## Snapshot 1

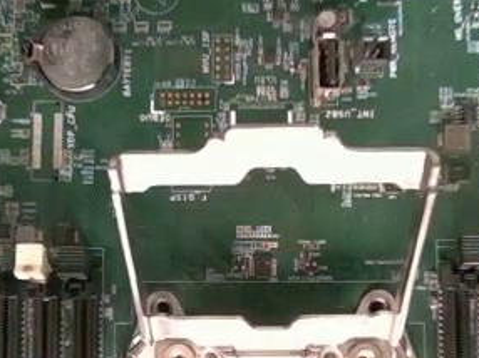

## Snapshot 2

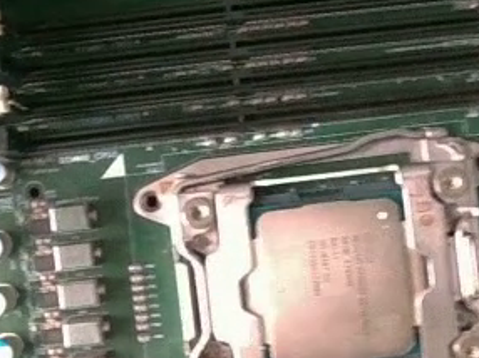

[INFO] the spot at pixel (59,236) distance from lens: 18 centimetres
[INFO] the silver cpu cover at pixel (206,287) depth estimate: 18 centimetres
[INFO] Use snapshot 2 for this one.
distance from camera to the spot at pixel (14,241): 18 centimetres
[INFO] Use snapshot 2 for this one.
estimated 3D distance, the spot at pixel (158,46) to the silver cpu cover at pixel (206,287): 7 centimetres
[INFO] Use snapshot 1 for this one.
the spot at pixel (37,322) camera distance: 16 centimetres
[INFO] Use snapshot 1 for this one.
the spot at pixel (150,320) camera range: 16 centimetres
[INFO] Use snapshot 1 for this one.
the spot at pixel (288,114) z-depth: 18 centimetres
